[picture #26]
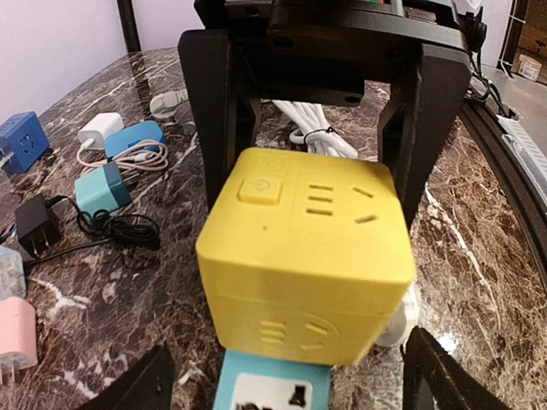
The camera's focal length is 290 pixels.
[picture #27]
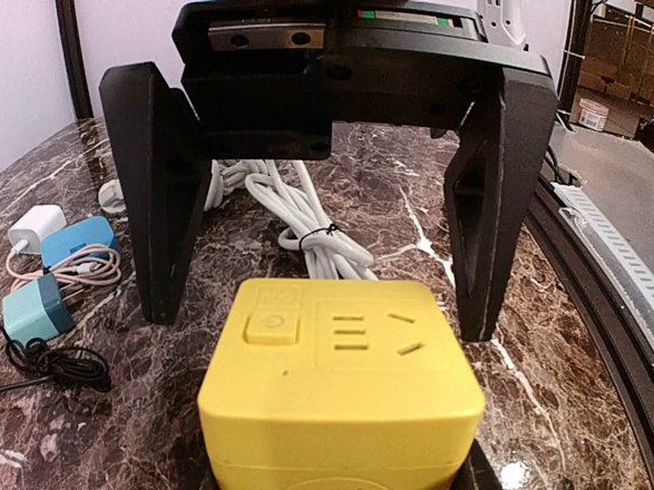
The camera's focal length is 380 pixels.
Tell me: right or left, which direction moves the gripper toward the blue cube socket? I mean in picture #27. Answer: Left.
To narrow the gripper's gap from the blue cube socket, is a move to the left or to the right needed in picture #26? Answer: Left.
